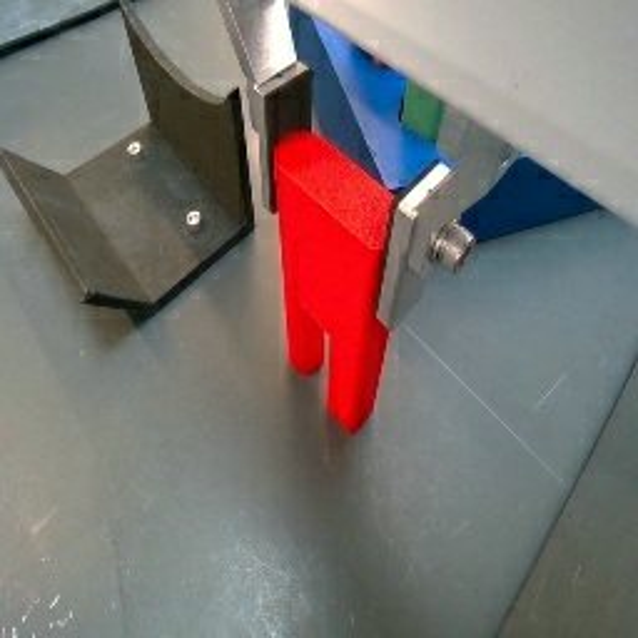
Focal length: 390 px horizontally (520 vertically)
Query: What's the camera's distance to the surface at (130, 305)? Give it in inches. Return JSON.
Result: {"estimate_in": 8.4}
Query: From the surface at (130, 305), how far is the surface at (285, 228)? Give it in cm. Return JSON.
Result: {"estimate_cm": 11.1}
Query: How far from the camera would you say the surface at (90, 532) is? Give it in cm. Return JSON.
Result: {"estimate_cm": 17.7}
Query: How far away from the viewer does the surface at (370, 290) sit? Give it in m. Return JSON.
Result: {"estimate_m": 0.130}
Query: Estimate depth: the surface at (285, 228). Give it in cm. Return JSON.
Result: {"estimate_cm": 15.2}
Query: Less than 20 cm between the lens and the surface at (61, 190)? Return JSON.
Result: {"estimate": false}
